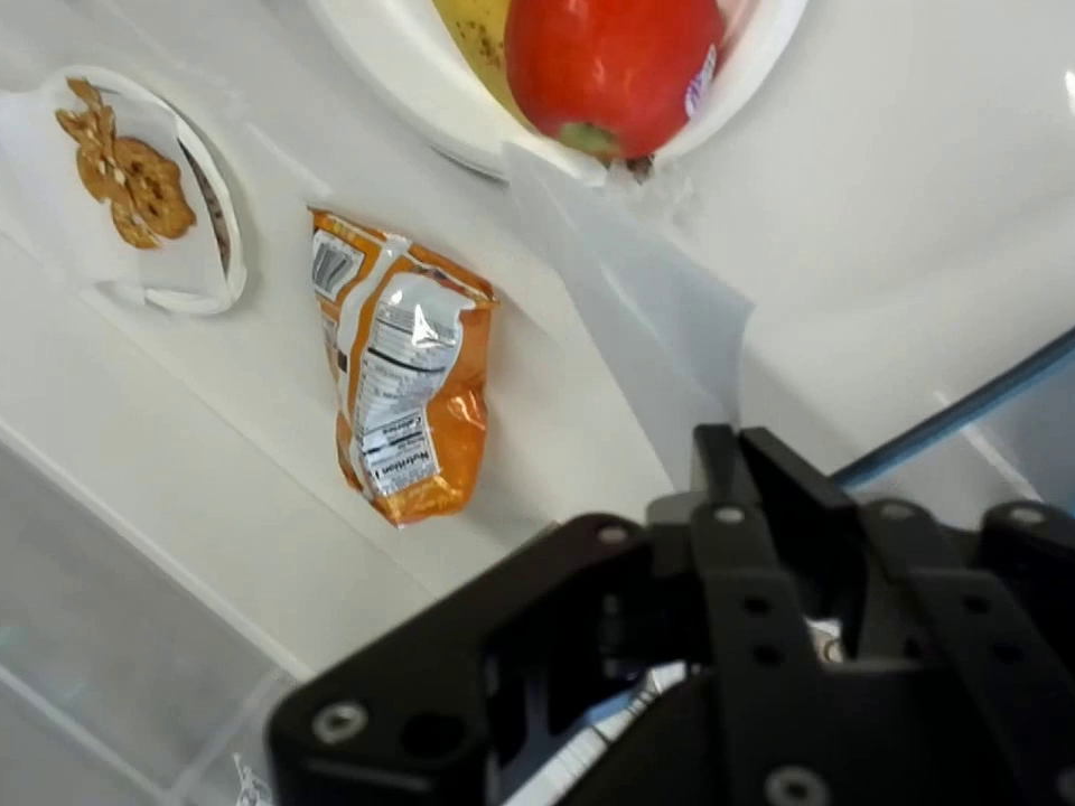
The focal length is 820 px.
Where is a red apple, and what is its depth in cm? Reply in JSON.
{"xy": [610, 59], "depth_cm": 26.6}
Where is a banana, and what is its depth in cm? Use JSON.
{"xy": [476, 35], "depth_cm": 31.8}
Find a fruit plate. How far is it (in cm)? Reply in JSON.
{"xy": [391, 37], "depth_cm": 35.8}
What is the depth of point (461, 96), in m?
0.358
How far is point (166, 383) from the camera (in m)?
0.591
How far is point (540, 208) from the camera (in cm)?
21.2
